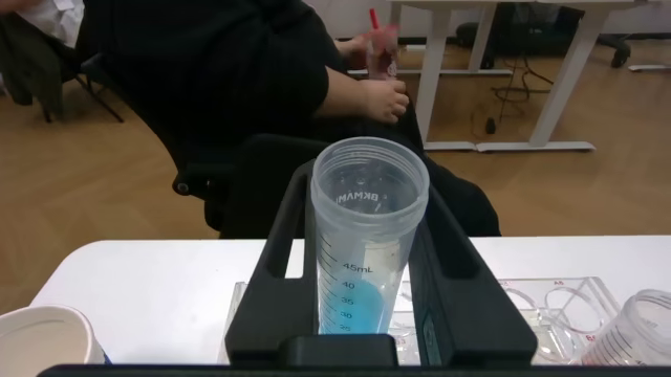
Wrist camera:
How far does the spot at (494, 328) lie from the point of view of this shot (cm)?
7.5 centimetres.
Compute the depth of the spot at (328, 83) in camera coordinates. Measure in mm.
Estimated at 546 millimetres.
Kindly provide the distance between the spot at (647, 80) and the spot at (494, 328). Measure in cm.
Close to 314.6 centimetres.
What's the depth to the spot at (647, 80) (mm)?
The depth is 2274 millimetres.
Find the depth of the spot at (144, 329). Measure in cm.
It's 26.4 centimetres away.
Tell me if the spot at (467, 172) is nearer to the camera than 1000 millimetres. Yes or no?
No
